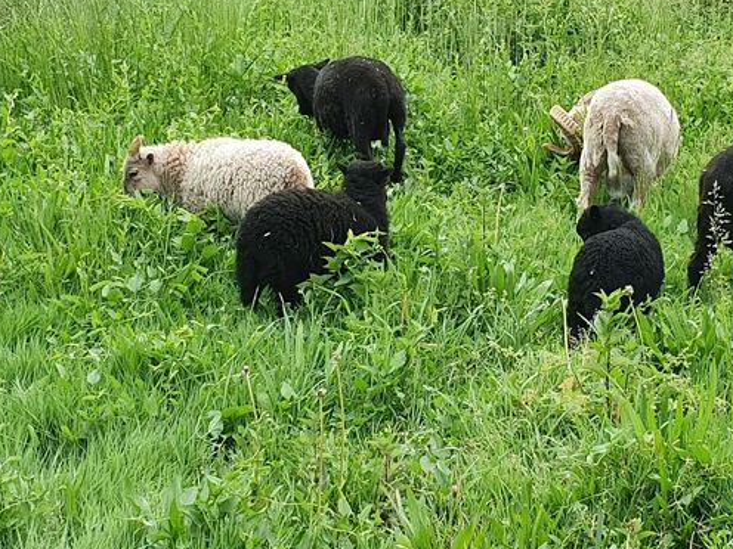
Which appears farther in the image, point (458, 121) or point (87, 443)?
point (458, 121)

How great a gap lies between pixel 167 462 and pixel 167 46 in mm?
4644

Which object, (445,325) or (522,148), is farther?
(522,148)

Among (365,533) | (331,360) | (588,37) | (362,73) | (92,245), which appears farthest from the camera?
(588,37)

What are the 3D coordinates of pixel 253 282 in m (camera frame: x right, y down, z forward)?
(-0.52, 0.04, 5.75)

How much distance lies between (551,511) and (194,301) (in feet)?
7.25

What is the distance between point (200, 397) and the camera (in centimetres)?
497

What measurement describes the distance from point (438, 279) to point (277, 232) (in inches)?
32.0

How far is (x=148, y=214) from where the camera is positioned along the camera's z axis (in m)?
6.36

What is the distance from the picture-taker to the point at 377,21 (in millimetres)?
9782

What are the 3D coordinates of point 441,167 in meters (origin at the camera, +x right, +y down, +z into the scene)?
(0.47, -0.67, 7.73)

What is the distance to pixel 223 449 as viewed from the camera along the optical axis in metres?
4.72

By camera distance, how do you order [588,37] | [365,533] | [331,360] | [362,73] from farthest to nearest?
[588,37]
[362,73]
[331,360]
[365,533]

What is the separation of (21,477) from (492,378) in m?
1.89

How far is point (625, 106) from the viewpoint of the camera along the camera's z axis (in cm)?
709

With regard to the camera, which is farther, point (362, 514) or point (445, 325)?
point (445, 325)

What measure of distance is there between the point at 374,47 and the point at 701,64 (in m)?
2.40

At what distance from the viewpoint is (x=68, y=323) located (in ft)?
18.2

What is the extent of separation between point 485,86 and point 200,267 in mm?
3334

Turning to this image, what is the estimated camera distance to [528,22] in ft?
31.8

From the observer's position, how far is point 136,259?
6.13 metres

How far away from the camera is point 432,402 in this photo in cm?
501

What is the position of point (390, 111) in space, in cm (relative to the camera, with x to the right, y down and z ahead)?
(15, -101, 761)
